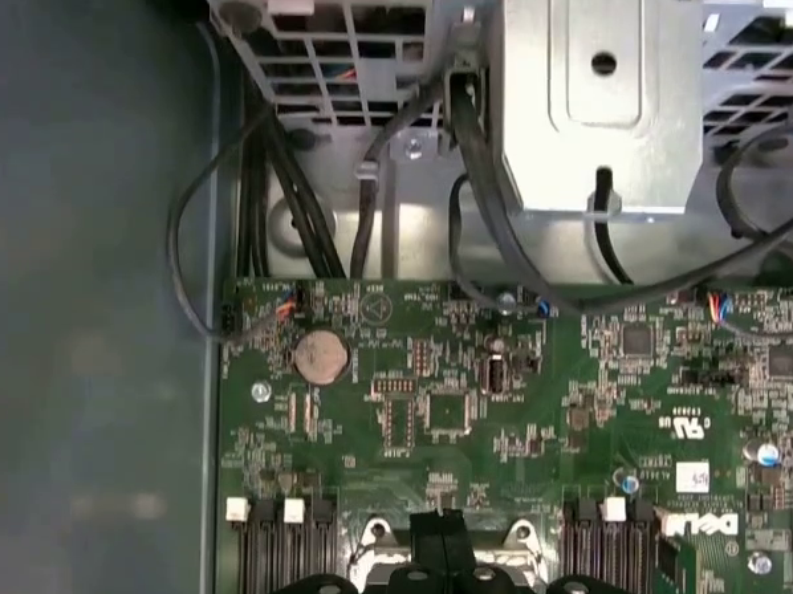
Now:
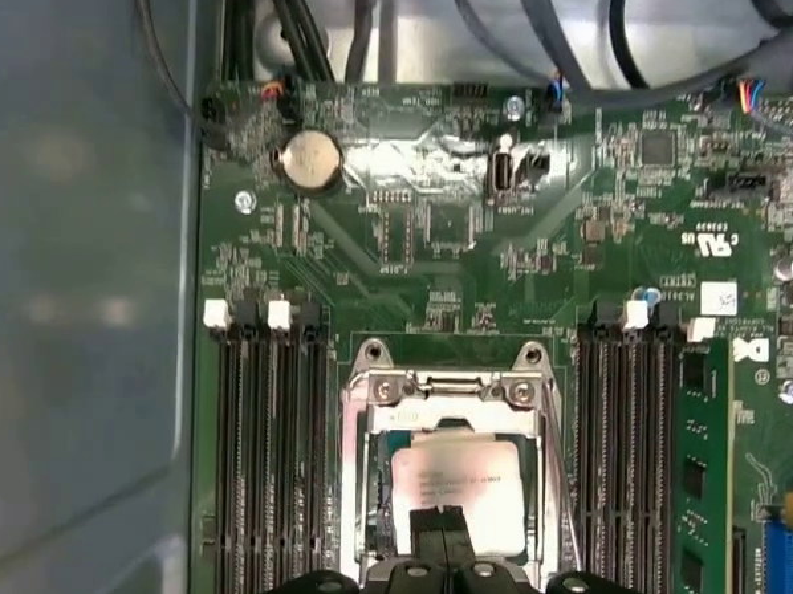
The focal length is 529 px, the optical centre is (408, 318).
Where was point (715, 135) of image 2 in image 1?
[690, 327]
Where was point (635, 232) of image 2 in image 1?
[617, 417]
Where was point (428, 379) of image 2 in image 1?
hidden
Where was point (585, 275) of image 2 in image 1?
[570, 457]
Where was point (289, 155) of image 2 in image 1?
[301, 353]
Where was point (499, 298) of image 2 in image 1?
[492, 479]
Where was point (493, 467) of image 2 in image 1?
out of view
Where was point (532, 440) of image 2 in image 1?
out of view
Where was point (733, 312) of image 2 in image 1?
[706, 489]
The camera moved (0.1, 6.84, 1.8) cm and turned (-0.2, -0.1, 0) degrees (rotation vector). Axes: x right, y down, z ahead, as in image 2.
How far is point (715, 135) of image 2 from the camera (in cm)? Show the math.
In image 1: (690, 327)
Lens distortion: small
With the camera's turn undone = (690, 327) rotated by (0.2, 0.1, 0) degrees = (691, 325)
Disparity in y = 325 - 135 = 190 px
Pixels from centre = 325 - 318 = 7 px
Depth = (focal length * move down - pixels from centre * move ahead) / disparity = (529 * 6.84 - 7 * 1.8) / 190 = (3618.36 - 12.6) / 190 = 3605.76 / 190 = 19.0 cm
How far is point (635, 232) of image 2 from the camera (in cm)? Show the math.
In image 1: (617, 417)
Lens distortion: small
With the camera's turn undone = (617, 417) rotated by (0.2, 0.1, 0) degrees = (618, 415)
Disparity in y = 415 - 232 = 183 px
Pixels from centre = 415 - 318 = 97 px
Depth = (focal length * move down - pixels from centre * move ahead) / disparity = (529 * 6.84 - 97 * 1.8) / 183 = (3618.36 - 174.6) / 183 = 3443.76 / 183 = 18.8 cm
